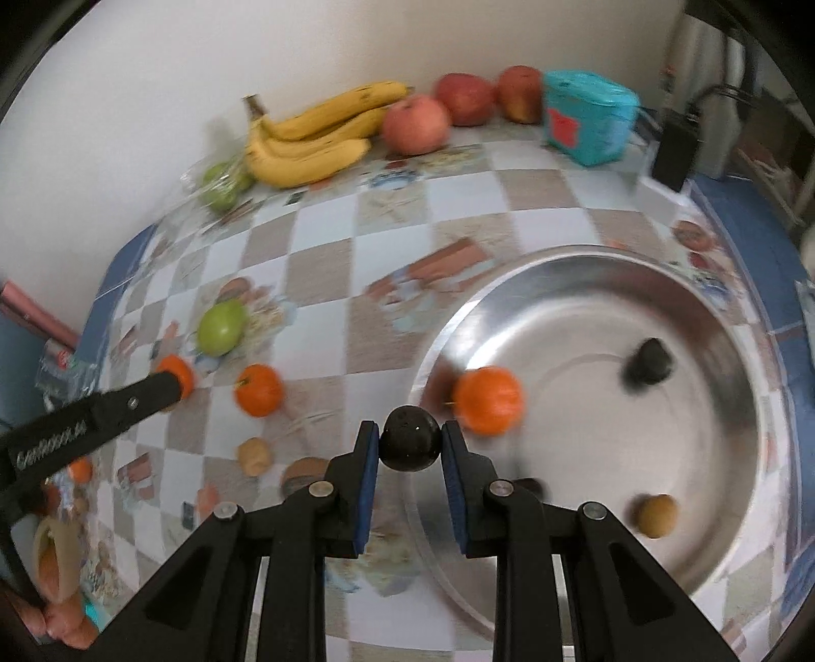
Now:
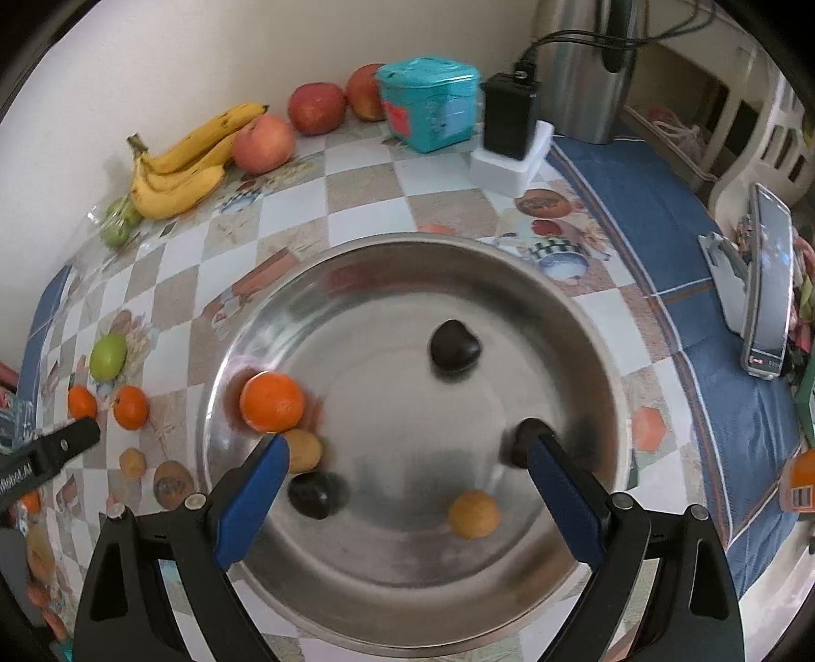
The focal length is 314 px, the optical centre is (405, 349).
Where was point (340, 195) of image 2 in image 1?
[518, 194]
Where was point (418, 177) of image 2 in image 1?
[588, 191]
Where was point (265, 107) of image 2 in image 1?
[410, 88]
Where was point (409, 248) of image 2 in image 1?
[618, 264]
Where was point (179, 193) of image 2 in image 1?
[310, 162]
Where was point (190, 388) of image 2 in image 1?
[352, 376]
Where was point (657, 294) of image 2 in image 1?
[773, 332]
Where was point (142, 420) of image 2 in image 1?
[273, 407]
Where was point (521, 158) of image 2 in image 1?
[678, 191]
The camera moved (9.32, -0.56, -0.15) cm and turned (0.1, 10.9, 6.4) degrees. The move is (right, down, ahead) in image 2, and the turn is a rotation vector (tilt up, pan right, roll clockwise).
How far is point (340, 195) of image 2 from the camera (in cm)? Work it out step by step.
Match in image 1: (518, 194)
Lens distortion: too large to triangulate
Estimated depth ≈ 25.0 cm
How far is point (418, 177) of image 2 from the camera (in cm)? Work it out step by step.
Match in image 1: (588, 191)
Lens distortion: too large to triangulate
Estimated depth ≈ 25.0 cm
